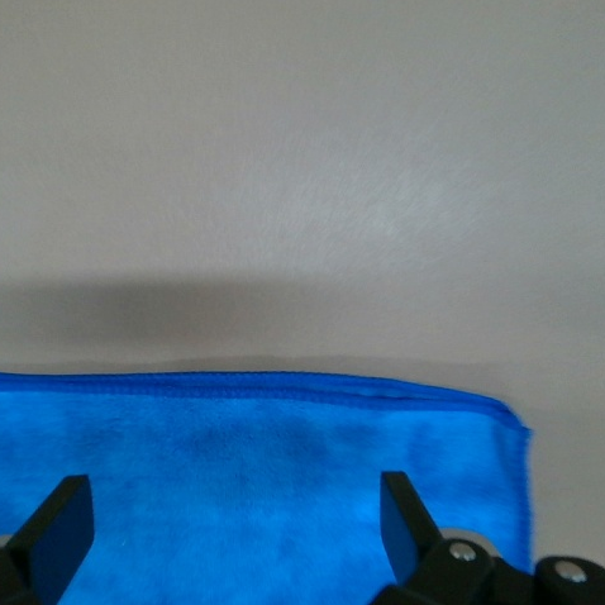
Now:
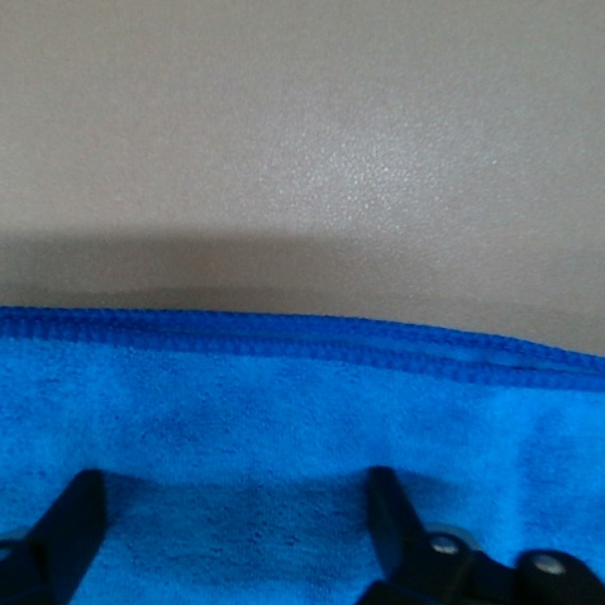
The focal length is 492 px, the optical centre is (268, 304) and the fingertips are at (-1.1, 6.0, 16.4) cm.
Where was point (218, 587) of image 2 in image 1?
[224, 547]
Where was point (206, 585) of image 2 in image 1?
[216, 546]
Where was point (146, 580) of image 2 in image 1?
[177, 545]
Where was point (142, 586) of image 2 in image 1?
[175, 549]
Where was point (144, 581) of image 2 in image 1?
[177, 545]
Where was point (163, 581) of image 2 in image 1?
[189, 544]
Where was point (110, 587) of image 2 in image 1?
[155, 551]
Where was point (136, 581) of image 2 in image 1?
[171, 546]
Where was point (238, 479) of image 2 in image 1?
[233, 475]
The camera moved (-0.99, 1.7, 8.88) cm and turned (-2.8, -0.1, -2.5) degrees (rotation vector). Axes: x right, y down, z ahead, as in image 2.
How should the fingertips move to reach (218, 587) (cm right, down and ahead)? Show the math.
Match in image 1: (224, 547)
Lens distortion: small
With the camera's turn undone = (224, 547) rotated by (2.8, 0.1, 2.5) degrees = (216, 516)
Shift in y = 516 - 587 = -71 px
Pixels from centre = 516 - 304 = 212 px
Depth = (focal length * move down - pixels from centre * move ahead) / shift = (492 * 1.7 - 212 * 8.88) / (-71) = (836.4 - 1882.56) / (-71) = -1046.16 / (-71) = 14.7 cm
Right of the camera = (x - centre x) * depth / focal length = (218 - 268) * 14.7 / 492 = -1.5 cm
Down from the camera = (y - centre y) * depth / focal length = (587 - 304) * 14.7 / 492 = 8.5 cm
Offset = (right, down, depth) - fingertips = (-1.5, 8.5, 14.7) - (-1.1, 6.0, 16.4) = (-0.4, 2.5, -1.7) cm
Would closing now pinch that exact spot? no
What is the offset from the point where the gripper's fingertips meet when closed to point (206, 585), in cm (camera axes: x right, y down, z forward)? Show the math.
Match in image 1: (216, 546)
Lens distortion: small
With the camera's turn undone = (216, 546) rotated by (2.8, 0.1, 2.5) degrees = (208, 514)
Shift in y = 514 - 585 = -71 px
Pixels from centre = 514 - 304 = 210 px
Depth = (focal length * move down - pixels from centre * move ahead) / shift = (492 * 1.7 - 210 * 8.88) / (-71) = (836.4 - 1864.8) / (-71) = -1028.4 / (-71) = 14.5 cm
Right of the camera = (x - centre x) * depth / focal length = (206 - 268) * 14.5 / 492 = -1.8 cm
Down from the camera = (y - centre y) * depth / focal length = (585 - 304) * 14.5 / 492 = 8.3 cm
Offset = (right, down, depth) - fingertips = (-1.8, 8.3, 14.5) - (-1.1, 6.0, 16.4) = (-0.7, 2.3, -1.9) cm
Would closing now pinch that exact spot? no
